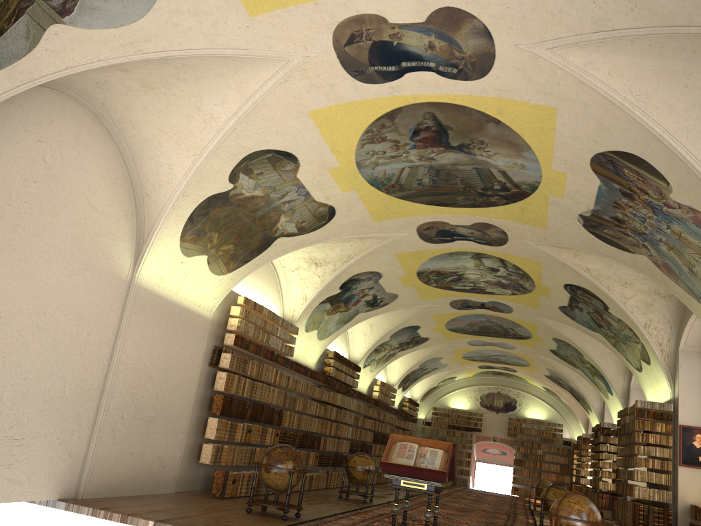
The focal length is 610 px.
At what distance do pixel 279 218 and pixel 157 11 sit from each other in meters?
6.42

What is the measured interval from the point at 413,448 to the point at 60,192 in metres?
7.86

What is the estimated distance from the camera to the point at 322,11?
337 inches

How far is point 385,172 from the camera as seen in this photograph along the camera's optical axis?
1317cm

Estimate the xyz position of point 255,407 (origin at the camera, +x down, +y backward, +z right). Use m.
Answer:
(3.55, -16.24, -2.54)

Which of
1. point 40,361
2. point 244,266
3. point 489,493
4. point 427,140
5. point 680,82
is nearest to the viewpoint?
point 680,82

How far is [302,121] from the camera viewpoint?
11.1 m

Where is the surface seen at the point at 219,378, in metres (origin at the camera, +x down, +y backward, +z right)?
(2.51, -14.76, -3.19)

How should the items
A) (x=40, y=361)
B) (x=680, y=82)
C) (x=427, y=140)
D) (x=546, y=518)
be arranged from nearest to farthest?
(x=680, y=82)
(x=40, y=361)
(x=427, y=140)
(x=546, y=518)

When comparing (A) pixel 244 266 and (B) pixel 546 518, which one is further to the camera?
(B) pixel 546 518

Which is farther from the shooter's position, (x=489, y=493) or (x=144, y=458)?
(x=489, y=493)

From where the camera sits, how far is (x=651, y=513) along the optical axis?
1481 centimetres

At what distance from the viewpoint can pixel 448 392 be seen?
42.2 meters

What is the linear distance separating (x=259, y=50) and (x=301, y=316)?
1100 centimetres

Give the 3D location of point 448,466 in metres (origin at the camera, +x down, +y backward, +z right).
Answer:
(3.62, -11.51, 1.86)

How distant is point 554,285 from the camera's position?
59.8 ft

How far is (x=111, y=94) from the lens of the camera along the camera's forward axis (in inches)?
402

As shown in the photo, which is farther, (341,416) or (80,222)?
(341,416)

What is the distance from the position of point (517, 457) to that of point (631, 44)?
119 feet

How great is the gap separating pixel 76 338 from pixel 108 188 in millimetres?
2766

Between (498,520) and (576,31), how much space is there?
1587cm

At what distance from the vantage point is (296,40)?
9.09m

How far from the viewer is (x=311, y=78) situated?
997cm
